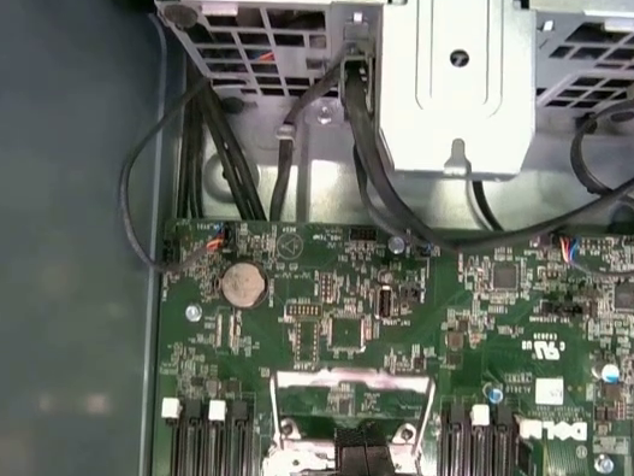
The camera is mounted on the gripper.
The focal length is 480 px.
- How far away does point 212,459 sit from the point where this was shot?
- Around 22 cm.
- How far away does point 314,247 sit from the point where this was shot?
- Around 23 cm.
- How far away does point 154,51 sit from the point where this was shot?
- Around 22 cm.
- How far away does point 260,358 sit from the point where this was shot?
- Around 22 cm.
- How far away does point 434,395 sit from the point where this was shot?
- Around 22 cm.
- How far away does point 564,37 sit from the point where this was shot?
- Around 16 cm.
